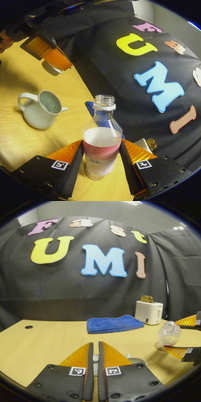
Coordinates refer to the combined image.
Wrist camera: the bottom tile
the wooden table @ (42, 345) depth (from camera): 0.264 m
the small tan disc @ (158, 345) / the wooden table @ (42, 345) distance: 0.495 m
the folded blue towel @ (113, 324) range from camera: 0.523 m
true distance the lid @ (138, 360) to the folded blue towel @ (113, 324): 0.357 m
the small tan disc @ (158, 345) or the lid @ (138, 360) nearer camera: the lid
